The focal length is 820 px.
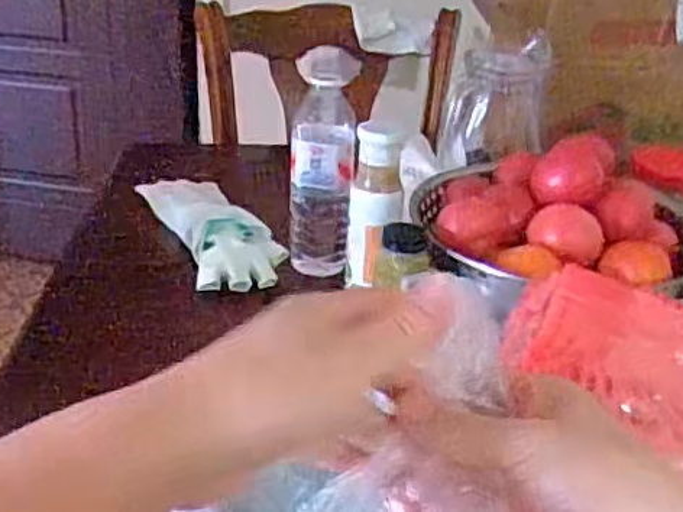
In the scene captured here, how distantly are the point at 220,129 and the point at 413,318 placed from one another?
1184mm

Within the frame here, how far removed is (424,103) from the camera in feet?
4.65

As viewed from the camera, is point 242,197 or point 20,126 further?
point 20,126

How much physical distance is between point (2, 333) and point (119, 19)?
0.89 m

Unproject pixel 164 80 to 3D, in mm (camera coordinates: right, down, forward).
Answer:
(-477, -474, 2190)

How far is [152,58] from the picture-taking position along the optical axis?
216.6 centimetres

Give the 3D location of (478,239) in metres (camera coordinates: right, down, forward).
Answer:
(0.132, -0.016, 0.794)

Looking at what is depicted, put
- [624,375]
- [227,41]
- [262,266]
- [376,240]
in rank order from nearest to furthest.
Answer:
[624,375], [376,240], [262,266], [227,41]

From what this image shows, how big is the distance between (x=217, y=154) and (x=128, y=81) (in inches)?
33.51

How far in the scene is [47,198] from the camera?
2.18 meters

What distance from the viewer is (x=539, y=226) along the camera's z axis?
797 mm

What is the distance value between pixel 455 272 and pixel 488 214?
0.260ft

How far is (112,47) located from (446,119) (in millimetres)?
1359

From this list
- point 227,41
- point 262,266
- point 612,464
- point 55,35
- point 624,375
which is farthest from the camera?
point 55,35

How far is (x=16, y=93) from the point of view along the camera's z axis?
210.6cm

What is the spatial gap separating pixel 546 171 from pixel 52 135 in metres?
1.69

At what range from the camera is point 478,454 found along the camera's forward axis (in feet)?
1.10

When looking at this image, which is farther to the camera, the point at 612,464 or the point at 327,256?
the point at 327,256

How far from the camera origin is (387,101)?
4.679 feet

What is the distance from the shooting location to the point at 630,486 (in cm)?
30.2

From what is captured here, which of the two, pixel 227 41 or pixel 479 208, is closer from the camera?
pixel 479 208

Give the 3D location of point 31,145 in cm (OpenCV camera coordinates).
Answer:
(-81.7, -29.1, 212.9)

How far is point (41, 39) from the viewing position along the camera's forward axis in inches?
82.51
